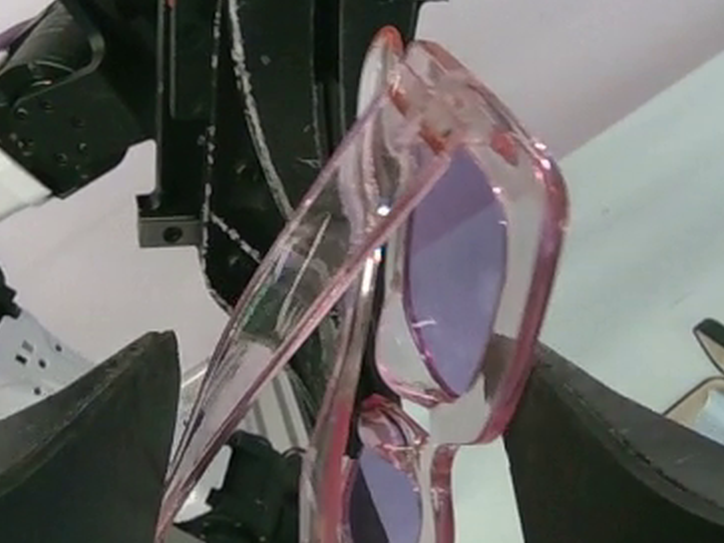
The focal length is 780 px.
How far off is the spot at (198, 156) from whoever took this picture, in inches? 9.0
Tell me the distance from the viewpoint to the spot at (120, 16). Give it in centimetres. 28.1
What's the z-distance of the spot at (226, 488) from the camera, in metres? 0.578
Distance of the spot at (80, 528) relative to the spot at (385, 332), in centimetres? 6.6
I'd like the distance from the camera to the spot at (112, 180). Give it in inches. 30.8
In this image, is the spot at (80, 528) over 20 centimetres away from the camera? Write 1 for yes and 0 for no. 0
